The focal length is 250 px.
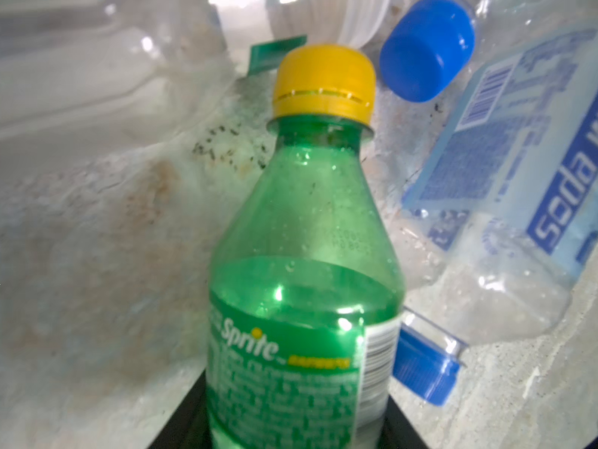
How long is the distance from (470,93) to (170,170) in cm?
14.3

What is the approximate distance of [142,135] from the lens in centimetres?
9.7

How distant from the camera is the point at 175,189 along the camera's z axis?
0.337ft

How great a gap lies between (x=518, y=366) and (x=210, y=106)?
24.2 centimetres

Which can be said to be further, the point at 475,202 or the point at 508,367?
the point at 508,367

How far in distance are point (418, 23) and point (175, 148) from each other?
0.337ft

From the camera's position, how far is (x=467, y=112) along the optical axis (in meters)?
0.12

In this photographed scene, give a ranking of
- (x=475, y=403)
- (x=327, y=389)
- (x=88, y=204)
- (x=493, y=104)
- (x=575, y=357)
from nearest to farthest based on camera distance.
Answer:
(x=327, y=389) → (x=88, y=204) → (x=493, y=104) → (x=475, y=403) → (x=575, y=357)

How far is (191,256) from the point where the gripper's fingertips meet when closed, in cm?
5.8

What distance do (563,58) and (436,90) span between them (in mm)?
42

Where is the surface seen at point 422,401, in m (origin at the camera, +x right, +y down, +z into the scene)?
(0.074, 0.100, 0.154)

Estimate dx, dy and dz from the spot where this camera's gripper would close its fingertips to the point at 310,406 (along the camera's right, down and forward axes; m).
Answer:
(0.009, -0.016, -0.038)

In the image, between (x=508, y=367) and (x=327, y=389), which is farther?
(x=508, y=367)

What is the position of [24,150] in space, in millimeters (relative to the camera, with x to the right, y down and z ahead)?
(-100, -25, 86)

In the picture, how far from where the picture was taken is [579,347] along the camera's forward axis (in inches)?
7.76

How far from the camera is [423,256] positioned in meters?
0.14

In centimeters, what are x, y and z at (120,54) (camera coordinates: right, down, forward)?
(-6.8, -6.0, 9.3)

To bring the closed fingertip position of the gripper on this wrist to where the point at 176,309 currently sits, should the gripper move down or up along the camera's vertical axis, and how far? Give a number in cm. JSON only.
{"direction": "up", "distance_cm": 1.8}

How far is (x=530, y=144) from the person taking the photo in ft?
0.32

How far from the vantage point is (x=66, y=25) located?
0.09m

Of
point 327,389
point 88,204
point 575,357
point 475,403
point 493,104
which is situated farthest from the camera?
point 575,357

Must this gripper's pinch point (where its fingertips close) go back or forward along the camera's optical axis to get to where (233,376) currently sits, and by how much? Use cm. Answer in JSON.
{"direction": "back", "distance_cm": 3.4}

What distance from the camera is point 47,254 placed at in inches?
3.54

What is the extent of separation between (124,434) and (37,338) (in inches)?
2.08

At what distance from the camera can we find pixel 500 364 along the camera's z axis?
173 millimetres

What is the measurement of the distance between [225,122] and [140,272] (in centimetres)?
6.9

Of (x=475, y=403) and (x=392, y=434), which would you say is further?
(x=475, y=403)
